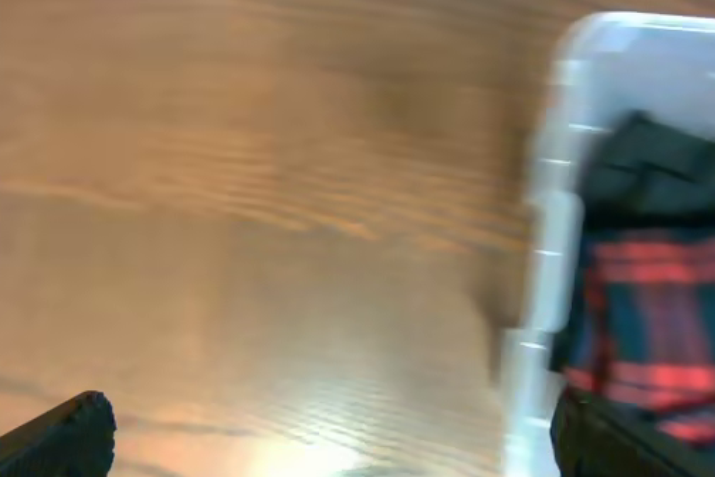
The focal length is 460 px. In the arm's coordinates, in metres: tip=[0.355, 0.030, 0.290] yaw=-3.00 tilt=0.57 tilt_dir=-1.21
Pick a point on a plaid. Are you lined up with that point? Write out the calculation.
Plaid: at (674, 307)
Spot straight below the gripper: (370, 326)
Gap right in the image ≈ 0.188 m
Gap up in the image ≈ 0.020 m
Image right, in the arm's axes = (cos(yaw), sin(yaw)) = (cos(-3.00), sin(-3.00)) = (-0.990, -0.141)
Image up, in the arm's axes = (-sin(yaw), cos(yaw)) = (0.141, -0.990)
Move = gap right × image right + gap up × image up = 0.188 × (-0.990, -0.141) + 0.020 × (0.141, -0.990) = (-0.183, -0.046) m
Target = tip + move = (0.355, 0.030) + (-0.183, -0.046) = (0.172, -0.016) m
Distance to move = √((-0.183)² + (-0.046)²) = 0.189 m
Lined up (within 0.02 m)? 0.189 ≥ 0.02, so no
